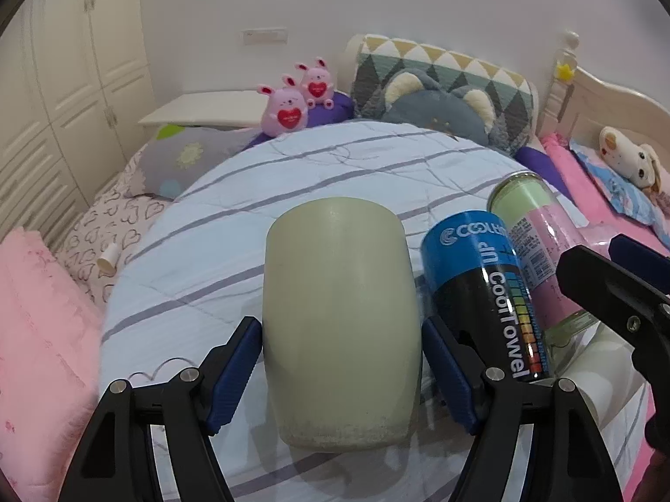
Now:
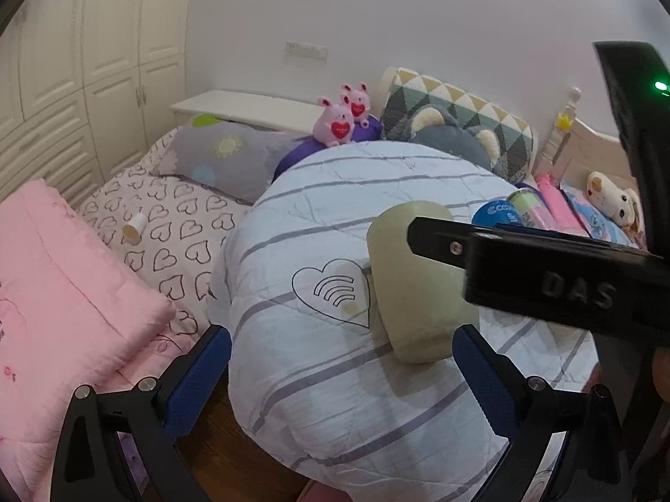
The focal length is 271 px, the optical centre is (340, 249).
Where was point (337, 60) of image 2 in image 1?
[299, 40]
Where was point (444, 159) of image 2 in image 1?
[403, 136]
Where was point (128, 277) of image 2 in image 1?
[90, 322]
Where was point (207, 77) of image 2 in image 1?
[174, 84]
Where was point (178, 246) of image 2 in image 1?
hidden
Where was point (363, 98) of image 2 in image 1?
[323, 76]
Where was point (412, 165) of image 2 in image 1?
[345, 157]
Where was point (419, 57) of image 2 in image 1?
[388, 19]
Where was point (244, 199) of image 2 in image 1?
hidden
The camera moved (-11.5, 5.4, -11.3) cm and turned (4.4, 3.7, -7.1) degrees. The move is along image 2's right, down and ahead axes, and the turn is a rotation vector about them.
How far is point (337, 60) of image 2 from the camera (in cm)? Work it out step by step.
In image 1: (299, 40)
Lens distortion: too large to triangulate
Estimated depth: about 107.5 cm
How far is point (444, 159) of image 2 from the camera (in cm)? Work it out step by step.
In image 1: (403, 136)
Lens distortion: too large to triangulate
Estimated depth: about 45.4 cm
